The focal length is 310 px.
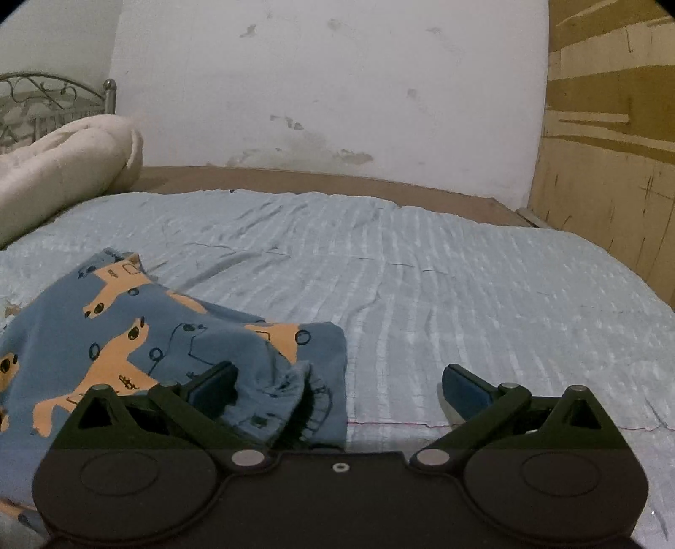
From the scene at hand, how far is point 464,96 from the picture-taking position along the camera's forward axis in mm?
1095

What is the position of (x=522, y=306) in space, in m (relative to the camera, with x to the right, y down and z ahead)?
(0.186, 0.017, 0.286)

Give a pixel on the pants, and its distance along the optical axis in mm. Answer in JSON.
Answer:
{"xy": [139, 338], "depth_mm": 150}

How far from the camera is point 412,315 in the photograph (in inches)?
9.84

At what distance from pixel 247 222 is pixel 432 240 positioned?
0.261 meters

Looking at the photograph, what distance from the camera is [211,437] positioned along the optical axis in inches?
2.52

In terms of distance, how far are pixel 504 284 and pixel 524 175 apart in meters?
1.197

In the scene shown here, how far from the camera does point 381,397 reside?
165 mm

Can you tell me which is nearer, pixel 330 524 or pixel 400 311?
pixel 330 524

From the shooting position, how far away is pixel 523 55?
933 mm

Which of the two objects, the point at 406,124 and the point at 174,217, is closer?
the point at 174,217

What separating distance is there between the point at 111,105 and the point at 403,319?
6.763 ft

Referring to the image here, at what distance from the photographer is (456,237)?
0.431m

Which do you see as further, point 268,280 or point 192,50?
point 192,50

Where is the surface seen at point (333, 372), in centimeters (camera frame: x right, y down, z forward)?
(-0.4, 4.4, 16.5)

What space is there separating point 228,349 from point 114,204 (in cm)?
60.3

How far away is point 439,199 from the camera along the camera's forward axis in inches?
41.85

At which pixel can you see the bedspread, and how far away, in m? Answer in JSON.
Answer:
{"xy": [464, 278], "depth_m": 0.326}

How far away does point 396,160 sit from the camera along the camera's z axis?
1282 millimetres
